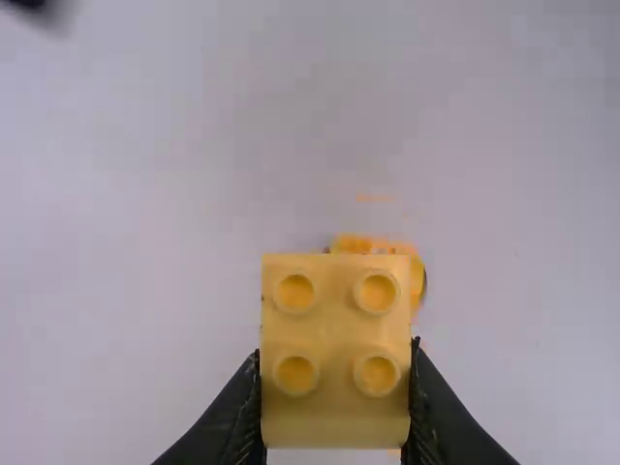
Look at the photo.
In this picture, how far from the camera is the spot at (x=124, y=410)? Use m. 0.220 meters.
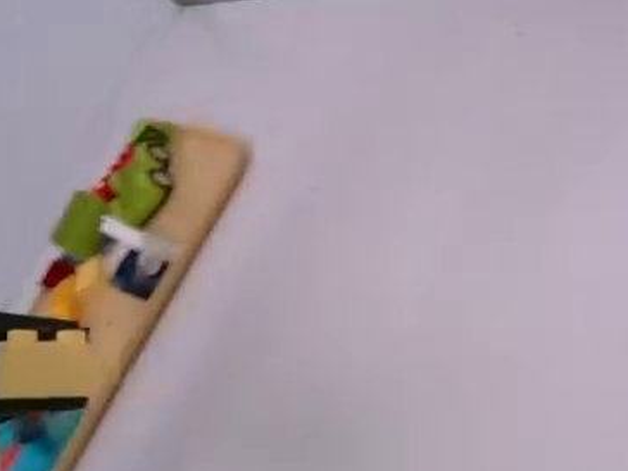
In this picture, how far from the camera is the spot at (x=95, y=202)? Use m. 0.681 meters.
